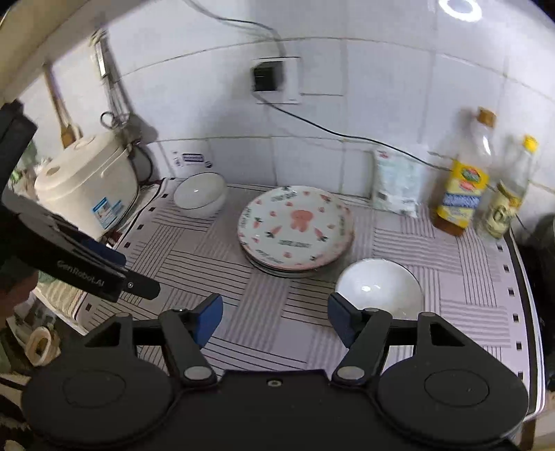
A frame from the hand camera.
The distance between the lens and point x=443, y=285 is 36.4 cm.
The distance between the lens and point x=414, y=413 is 4.0 cm.
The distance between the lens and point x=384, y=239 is 44.4 cm.
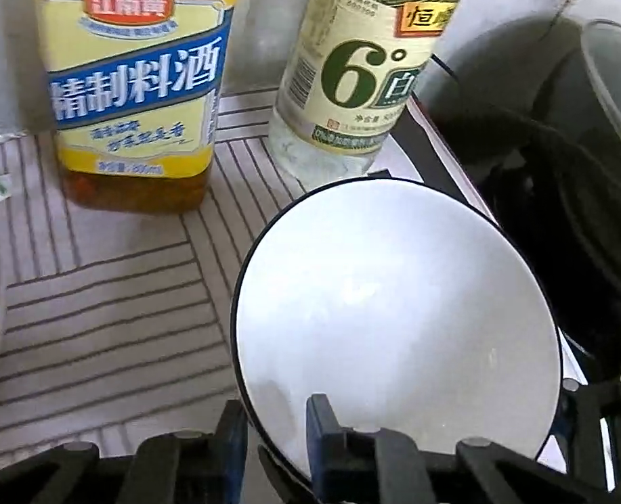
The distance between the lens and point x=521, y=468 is 8.2 cm.
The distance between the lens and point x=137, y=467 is 8.2 cm.
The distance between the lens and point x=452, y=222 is 20.3 cm.
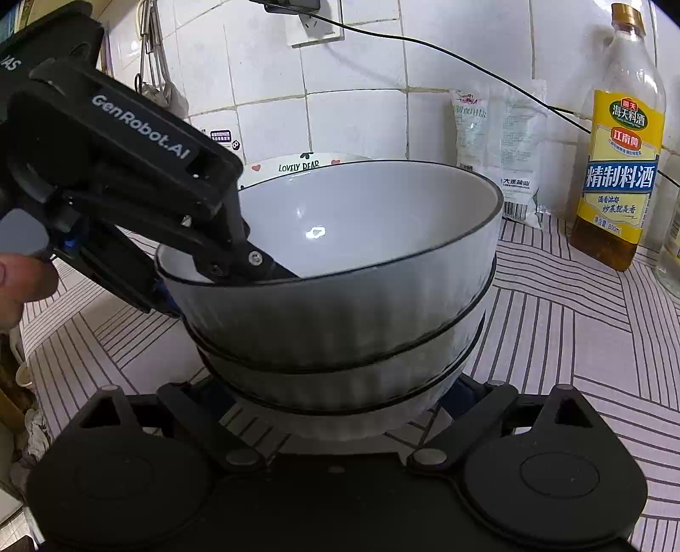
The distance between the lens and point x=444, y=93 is 28.4 cm.
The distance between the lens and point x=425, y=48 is 25.9 cm.
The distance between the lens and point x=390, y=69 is 29.5 cm.
